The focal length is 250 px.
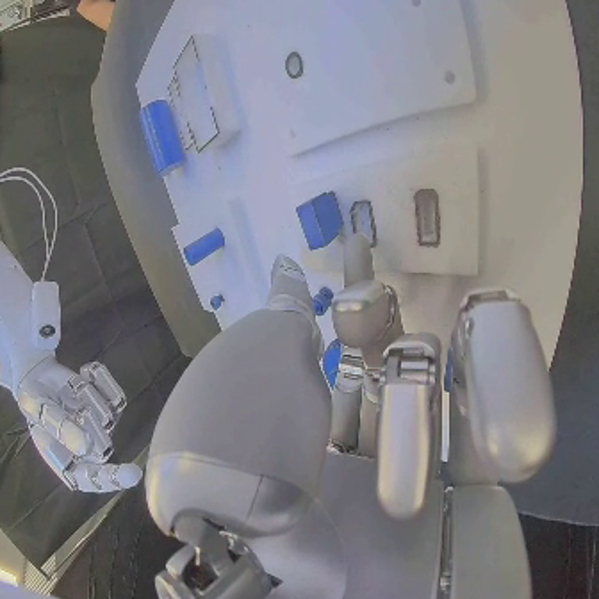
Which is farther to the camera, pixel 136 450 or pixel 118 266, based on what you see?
pixel 136 450

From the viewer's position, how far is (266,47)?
118 millimetres

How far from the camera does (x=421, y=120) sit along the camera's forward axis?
0.09m

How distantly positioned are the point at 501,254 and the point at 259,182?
6.43 inches

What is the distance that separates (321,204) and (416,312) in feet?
0.27

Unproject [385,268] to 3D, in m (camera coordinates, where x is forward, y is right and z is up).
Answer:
(0.136, 0.051, 0.015)

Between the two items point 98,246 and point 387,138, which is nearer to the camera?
point 387,138

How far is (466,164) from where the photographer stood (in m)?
0.09

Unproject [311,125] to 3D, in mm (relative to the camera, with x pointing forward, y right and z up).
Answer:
(125, 6, 79)

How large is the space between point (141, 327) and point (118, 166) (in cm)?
79.4

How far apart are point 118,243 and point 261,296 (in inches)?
37.86

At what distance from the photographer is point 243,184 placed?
7.43 inches

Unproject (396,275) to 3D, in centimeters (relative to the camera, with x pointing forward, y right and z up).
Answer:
(14.2, 6.0, 1.2)

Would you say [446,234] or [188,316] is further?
[188,316]

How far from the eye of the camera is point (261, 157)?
0.542 feet

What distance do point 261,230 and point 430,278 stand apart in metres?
0.13

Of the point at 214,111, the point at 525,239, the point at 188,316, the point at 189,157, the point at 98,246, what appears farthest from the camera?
the point at 98,246

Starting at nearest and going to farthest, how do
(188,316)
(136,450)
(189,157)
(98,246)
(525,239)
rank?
(525,239) < (189,157) < (188,316) < (98,246) < (136,450)

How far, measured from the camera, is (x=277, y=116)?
0.455ft

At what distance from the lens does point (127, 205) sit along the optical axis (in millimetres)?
446

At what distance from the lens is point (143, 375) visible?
3.483ft

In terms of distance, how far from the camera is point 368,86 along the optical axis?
0.10 m

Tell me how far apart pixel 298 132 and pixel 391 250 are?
77 millimetres
